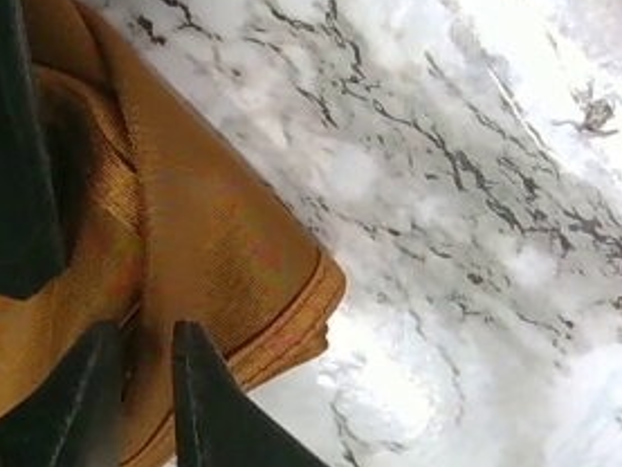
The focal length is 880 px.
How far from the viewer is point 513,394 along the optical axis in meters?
0.19

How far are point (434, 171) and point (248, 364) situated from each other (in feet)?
0.17

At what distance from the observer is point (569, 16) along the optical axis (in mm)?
164

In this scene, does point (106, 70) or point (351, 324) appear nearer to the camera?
point (106, 70)

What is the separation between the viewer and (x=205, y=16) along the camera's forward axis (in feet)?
0.53

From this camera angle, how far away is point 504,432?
198mm

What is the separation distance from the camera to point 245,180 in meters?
0.16

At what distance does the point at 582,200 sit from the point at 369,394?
2.30 inches

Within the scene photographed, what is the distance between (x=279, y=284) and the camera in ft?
0.52

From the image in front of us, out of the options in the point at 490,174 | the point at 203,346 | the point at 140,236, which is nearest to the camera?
the point at 203,346

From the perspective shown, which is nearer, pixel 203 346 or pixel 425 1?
pixel 203 346

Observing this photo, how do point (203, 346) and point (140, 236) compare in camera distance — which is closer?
point (203, 346)

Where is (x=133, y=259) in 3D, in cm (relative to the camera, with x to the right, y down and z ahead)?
(-3.1, 0.5, 15.2)

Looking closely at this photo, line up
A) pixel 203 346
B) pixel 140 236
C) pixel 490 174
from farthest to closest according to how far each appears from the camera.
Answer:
pixel 490 174 > pixel 140 236 > pixel 203 346

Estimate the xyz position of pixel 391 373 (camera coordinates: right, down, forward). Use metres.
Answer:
(0.017, 0.030, 0.191)

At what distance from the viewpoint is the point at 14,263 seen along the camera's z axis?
0.14 m

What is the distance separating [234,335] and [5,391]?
0.151 feet

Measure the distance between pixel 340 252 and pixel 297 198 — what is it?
0.047 ft

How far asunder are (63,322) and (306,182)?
0.05 meters

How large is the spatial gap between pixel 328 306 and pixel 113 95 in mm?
55

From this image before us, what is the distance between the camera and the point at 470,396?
0.19 meters

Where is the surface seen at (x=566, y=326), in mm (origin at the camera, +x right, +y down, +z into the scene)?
(51, 19, 189)

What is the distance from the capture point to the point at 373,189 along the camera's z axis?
17.5 centimetres
